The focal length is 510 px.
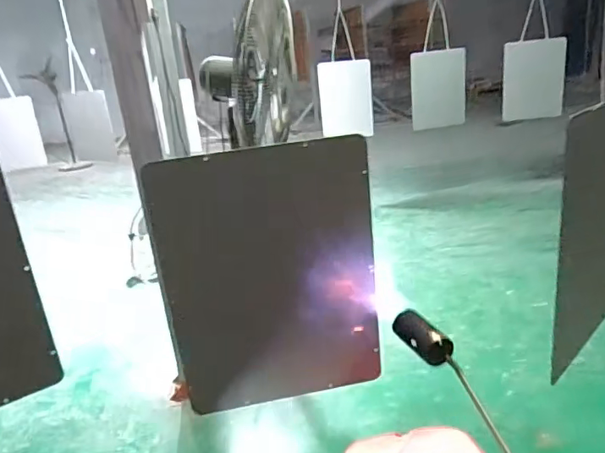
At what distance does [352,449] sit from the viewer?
38.92 inches

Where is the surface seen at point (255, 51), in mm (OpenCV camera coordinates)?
(-162, -597, 1736)

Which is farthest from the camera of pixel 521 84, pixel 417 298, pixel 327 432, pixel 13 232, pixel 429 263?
pixel 429 263

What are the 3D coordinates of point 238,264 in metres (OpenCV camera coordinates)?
(-0.112, 0.067, 0.881)

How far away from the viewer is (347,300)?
0.911 metres

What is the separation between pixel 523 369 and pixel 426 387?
0.340 metres

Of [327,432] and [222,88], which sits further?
[222,88]

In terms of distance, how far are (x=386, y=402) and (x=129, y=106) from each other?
4.215 ft

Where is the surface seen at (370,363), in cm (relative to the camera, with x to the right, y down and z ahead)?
(12.7, 25.8, 95.4)

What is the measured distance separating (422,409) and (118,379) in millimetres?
1202

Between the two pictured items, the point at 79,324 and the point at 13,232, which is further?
the point at 79,324

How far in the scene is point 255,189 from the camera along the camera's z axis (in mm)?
837

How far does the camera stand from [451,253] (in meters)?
2.856

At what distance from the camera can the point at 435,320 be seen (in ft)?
7.698

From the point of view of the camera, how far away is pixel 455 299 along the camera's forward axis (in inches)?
96.56

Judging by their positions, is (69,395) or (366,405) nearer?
(366,405)

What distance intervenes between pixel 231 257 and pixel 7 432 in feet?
4.734

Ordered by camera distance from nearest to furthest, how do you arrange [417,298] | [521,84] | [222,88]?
[521,84], [222,88], [417,298]

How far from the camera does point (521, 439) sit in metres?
1.671

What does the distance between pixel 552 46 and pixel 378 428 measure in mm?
1561

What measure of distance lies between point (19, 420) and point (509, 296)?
2.114m

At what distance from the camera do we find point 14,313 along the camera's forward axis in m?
0.930

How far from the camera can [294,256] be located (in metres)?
0.876
